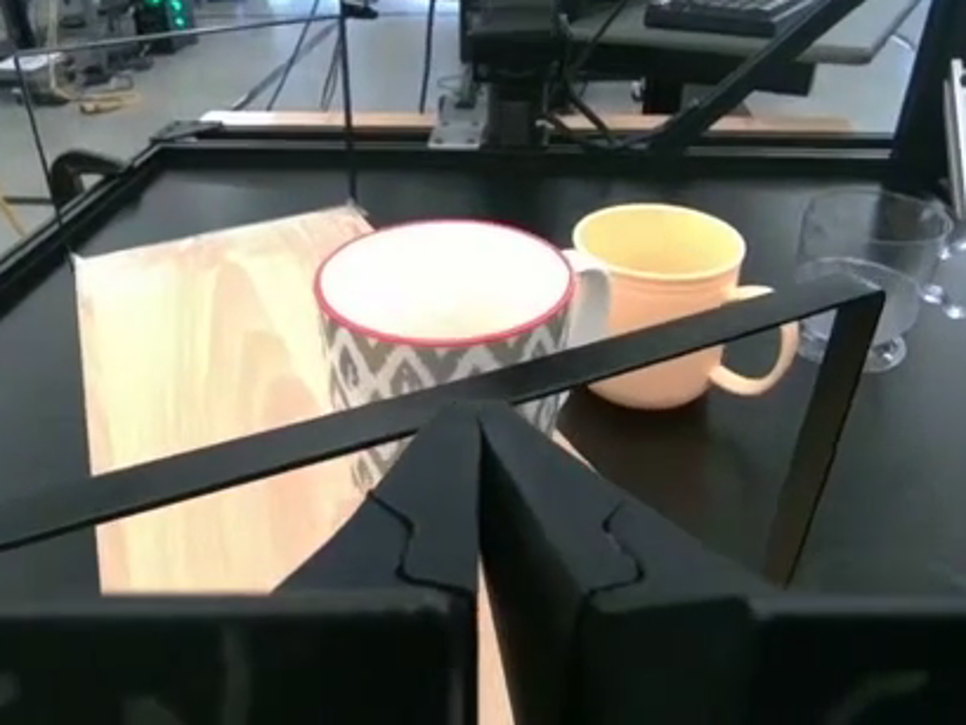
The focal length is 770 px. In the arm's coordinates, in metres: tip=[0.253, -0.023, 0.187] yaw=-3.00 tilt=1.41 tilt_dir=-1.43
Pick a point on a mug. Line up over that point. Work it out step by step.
Mug: pixel (454, 298)
Going straight down, the gripper lands: below the image
Error right in the image ≈ 0.003 m
Error up in the image ≈ 0.124 m
Image right, in the arm's axes = (cos(yaw), sin(yaw)) = (cos(-3.00), sin(-3.00)) = (-0.990, -0.141)
Image up, in the arm's axes = (-sin(yaw), cos(yaw)) = (0.141, -0.990)
Move = error right * image right + error up * image up = 0.003 * (-0.990, -0.141) + 0.124 * (0.141, -0.990) = (0.015, -0.123) m
Goal = tip + move = (0.253, -0.023) + (0.015, -0.123) = (0.268, -0.146) m
Distance to move = sqrt(0.015^2 + (-0.123)^2) = 0.124 m
Lined up before moving (within 0.02 m)? 0.124 >= 0.02, so no
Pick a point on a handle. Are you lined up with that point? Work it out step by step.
Handle: pixel (738, 383)
Going straight down, the gripper lands: below the image
Error right in the image ≈ 0.160 m
Error up in the image ≈ 0.244 m
Image right, in the arm's axes = (cos(yaw), sin(yaw)) = (cos(-3.00), sin(-3.00)) = (-0.990, -0.141)
Image up, in the arm's axes = (-sin(yaw), cos(yaw)) = (0.141, -0.990)
Move = error right * image right + error up * image up = 0.160 * (-0.990, -0.141) + 0.244 * (0.141, -0.990) = (-0.124, -0.264) m
Goal = tip + move = (0.253, -0.023) + (-0.124, -0.264) = (0.129, -0.287) m
Distance to move = sqrt((-0.124)^2 + (-0.264)^2) = 0.292 m
Lined up (within 0.02 m)? 0.292 >= 0.02, so no
